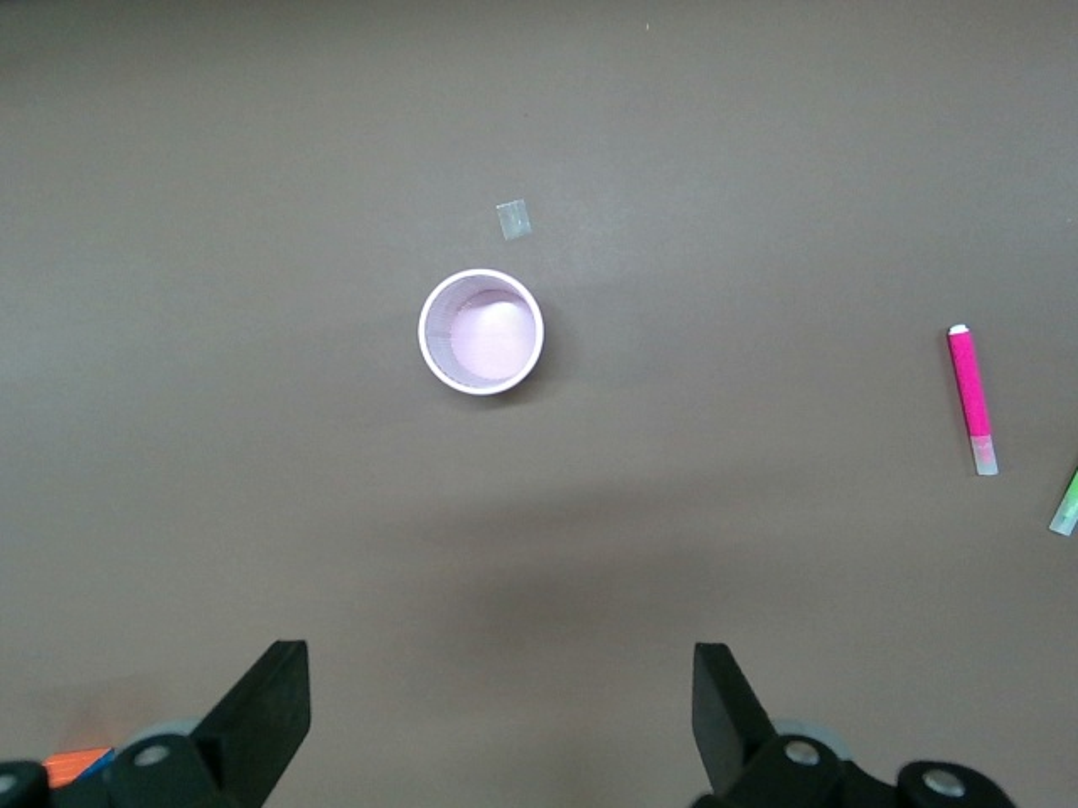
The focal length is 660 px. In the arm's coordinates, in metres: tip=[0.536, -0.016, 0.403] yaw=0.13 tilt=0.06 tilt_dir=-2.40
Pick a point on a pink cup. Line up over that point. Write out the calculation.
Pink cup: at (482, 332)
Spot straight below the gripper: (554, 427)
Offset right in the picture ≈ -0.057 m
Offset up in the picture ≈ 0.083 m
Picture right, in the arm's axes = (cos(yaw), sin(yaw)) = (cos(0.13), sin(0.13)) = (0.992, 0.130)
Picture up, in the arm's axes = (-sin(yaw), cos(yaw)) = (-0.130, 0.992)
Move = offset right * picture right + offset up * picture up = -0.057 * (0.992, 0.130) + 0.083 * (-0.130, 0.992) = (-0.067, 0.075) m
Goal = tip + move = (0.536, -0.016) + (-0.067, 0.075) = (0.469, 0.059) m
Distance to move = sqrt((-0.067)^2 + 0.075^2) = 0.101 m
Lined up to begin with (within 0.02 m)? 0.101 >= 0.02, so no
